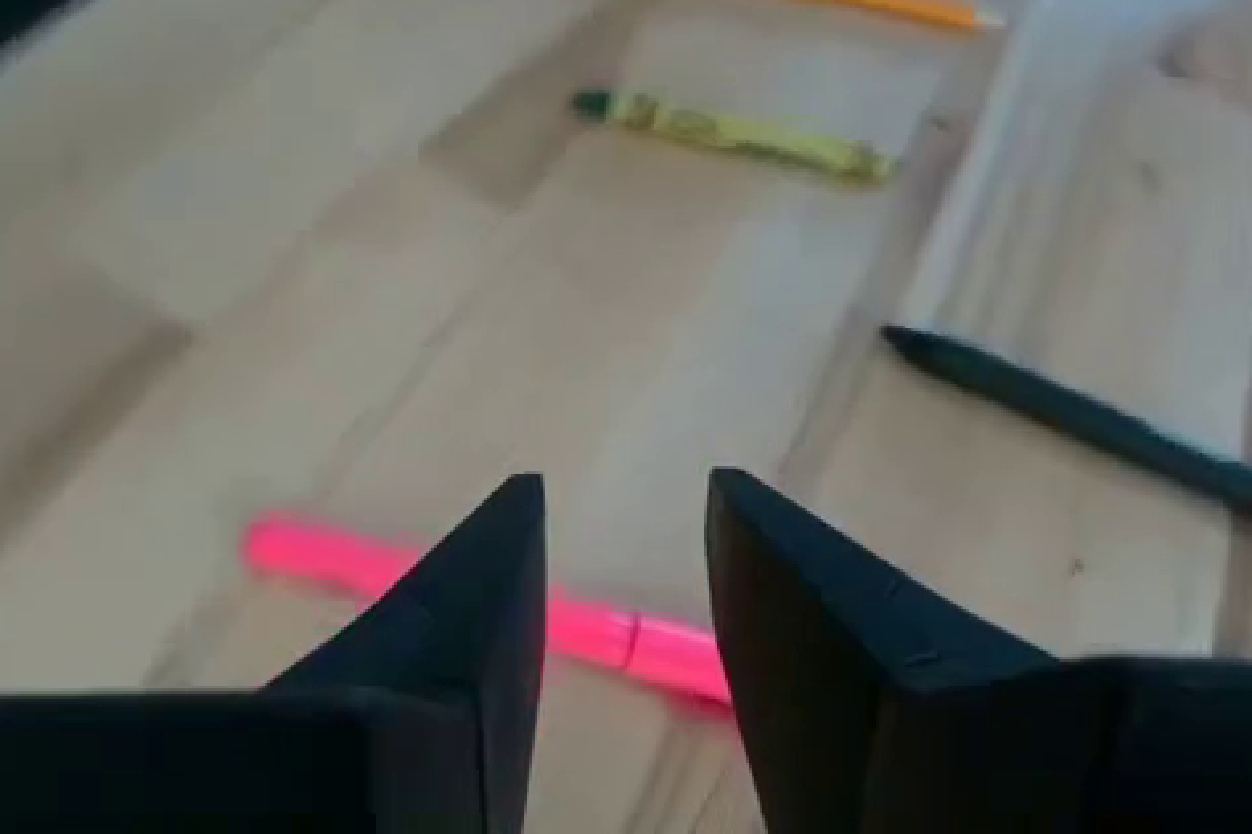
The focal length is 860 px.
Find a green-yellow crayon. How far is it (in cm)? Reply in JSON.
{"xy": [726, 133], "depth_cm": 23.0}
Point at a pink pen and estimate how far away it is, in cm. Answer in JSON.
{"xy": [657, 649], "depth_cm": 16.8}
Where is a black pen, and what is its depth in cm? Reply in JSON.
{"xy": [956, 361], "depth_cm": 20.4}
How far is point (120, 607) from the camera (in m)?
0.161
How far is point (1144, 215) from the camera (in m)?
0.244
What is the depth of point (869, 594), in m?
0.070
